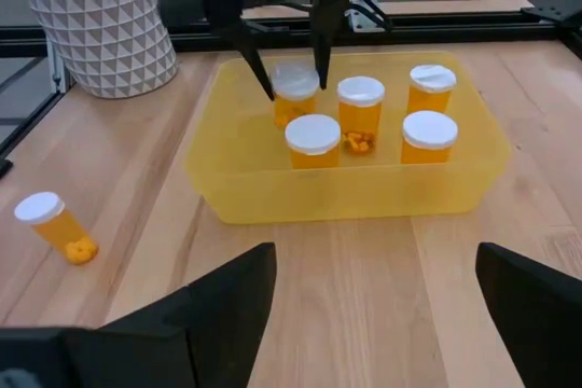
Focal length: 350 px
How far left/right, up/down and in/out from the fingertips is the bottle at (430, 128)? (Unit: cm)
right: 6.0, up: 0.7 and forward: 18.7
find the forward offset of the yellow bin at (258, 192) from the fingertips along the tool axis
(Unit: cm) Leave out the unit.
15.6
How far should you strafe to line up with the yellow bin at (258, 192)? (Unit: cm)
left: 7.6
